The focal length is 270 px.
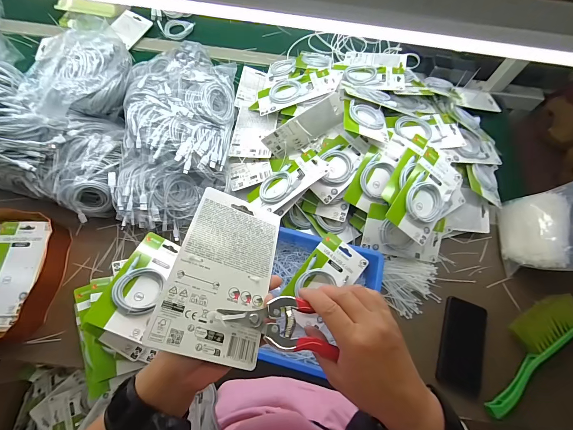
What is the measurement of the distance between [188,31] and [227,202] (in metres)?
0.84

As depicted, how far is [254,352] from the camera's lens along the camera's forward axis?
253 mm

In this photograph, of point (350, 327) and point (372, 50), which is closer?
point (350, 327)

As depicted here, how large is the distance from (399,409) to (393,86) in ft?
2.19

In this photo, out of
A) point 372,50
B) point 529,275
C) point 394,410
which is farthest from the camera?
point 372,50

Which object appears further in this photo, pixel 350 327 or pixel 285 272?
pixel 285 272

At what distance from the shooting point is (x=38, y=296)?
514 mm

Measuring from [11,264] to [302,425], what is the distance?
1.991ft

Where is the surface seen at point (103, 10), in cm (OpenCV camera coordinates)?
(-57.2, -64.0, 85.5)

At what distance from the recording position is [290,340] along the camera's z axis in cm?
25.4

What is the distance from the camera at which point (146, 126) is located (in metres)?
0.56

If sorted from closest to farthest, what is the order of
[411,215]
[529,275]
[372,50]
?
[411,215] → [529,275] → [372,50]

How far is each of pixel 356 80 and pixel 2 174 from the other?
2.668 feet

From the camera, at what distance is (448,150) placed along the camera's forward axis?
0.61 m

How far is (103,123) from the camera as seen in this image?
2.018 ft

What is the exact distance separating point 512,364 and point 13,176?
1072 millimetres

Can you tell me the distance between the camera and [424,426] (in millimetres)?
230

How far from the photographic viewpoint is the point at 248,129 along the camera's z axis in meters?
0.67

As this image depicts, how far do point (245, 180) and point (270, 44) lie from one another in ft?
1.90

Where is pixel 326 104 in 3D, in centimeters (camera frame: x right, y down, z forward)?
(8.1, -22.7, 56.0)

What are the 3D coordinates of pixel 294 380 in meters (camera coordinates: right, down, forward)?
(0.012, 0.253, 0.416)

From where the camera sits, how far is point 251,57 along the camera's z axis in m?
0.86

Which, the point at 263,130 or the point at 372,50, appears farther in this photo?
the point at 372,50
